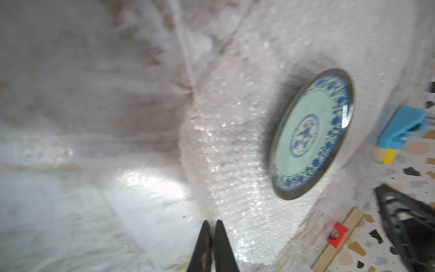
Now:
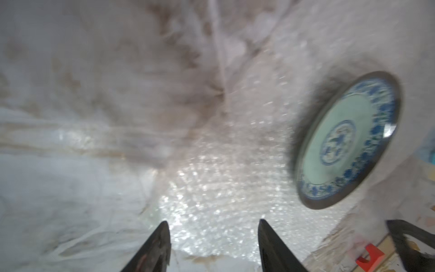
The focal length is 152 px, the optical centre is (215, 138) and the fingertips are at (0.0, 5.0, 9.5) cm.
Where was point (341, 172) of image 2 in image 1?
[310, 161]
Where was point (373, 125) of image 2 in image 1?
[333, 117]
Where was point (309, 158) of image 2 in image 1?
[280, 153]
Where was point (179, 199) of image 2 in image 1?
[153, 209]
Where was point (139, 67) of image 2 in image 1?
[89, 65]
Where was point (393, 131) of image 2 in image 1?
[349, 120]
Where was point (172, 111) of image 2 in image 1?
[136, 114]
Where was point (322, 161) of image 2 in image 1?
[293, 153]
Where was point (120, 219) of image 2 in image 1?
[83, 240]
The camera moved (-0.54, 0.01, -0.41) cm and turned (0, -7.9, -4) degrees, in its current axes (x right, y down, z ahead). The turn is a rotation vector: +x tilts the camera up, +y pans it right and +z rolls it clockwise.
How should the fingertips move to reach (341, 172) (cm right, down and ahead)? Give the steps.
In image 1: (310, 161)
Lens distortion: small
With the camera's turn undone = (310, 161) rotated by (0, 7.9, 4) degrees = (340, 171)
Disparity in x = 340 - 341 = -1 px, too small to triangulate
Depth by eye ≈ 20.5 cm
Right of the camera ≈ 17.1 cm
Down from the camera ≈ 4.2 cm
From the fingertips = (right, down, depth) - fingertips = (17.1, 4.2, 20.5) - (0.0, 5.0, 9.5) = (17.1, -0.8, 11.0) cm
Would the fingertips close on that exact spot? no
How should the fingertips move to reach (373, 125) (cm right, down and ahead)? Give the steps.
In image 1: (333, 117)
Lens distortion: small
With the camera's turn undone = (333, 117) rotated by (0, 7.9, 4) degrees = (372, 124)
Disparity in x = 372 - 373 = -1 px, too small to triangulate
Depth by eye ≈ 18.2 cm
Right of the camera ≈ 19.0 cm
Down from the camera ≈ -1.4 cm
From the fingertips = (right, down, depth) - fingertips = (19.0, -1.4, 18.2) - (0.0, 5.0, 9.5) = (19.0, -6.4, 8.7) cm
Would the fingertips close on that exact spot? no
